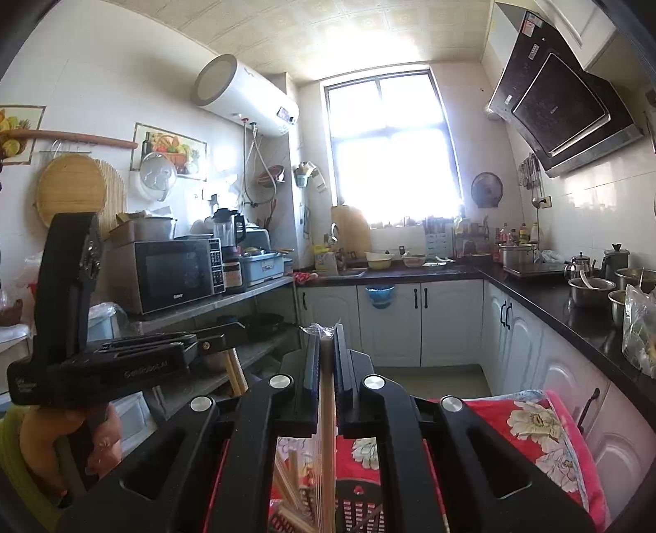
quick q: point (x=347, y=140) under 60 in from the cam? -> no
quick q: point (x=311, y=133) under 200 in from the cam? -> yes
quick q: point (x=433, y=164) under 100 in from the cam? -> yes
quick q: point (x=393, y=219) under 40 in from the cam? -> no
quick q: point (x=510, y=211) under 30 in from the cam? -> no
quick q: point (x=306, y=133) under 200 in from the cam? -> yes
